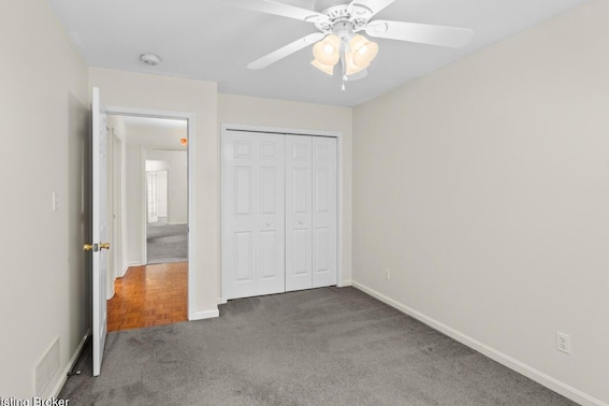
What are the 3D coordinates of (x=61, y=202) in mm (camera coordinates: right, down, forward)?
(-1603, -5, 2111)

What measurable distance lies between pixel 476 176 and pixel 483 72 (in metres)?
0.81

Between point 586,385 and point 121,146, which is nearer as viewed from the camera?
point 586,385

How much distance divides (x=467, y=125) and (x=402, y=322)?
1.91 m

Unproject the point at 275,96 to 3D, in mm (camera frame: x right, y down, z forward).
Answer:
(-343, -1256, 3790)

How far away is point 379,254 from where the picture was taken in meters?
3.89

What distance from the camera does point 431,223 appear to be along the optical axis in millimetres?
3128

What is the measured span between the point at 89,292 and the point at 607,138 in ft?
12.8

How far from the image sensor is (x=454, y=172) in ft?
9.40

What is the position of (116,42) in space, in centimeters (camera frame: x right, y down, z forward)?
(-140, -119, 235)

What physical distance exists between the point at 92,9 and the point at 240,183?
2.19 m

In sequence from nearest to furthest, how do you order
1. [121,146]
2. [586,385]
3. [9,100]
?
[9,100] → [586,385] → [121,146]

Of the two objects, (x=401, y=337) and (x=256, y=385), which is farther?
(x=401, y=337)

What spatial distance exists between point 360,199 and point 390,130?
98 centimetres

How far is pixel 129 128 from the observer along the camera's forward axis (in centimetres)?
504

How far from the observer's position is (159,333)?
115 inches

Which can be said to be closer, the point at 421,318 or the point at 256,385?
the point at 256,385

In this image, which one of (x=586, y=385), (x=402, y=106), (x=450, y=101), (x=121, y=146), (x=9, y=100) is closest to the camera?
(x=9, y=100)

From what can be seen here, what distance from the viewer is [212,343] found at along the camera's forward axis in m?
2.76

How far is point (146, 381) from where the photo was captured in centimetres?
220

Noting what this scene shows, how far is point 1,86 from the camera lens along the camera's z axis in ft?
4.44

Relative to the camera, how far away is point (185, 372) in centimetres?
232

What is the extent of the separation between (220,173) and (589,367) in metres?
3.39
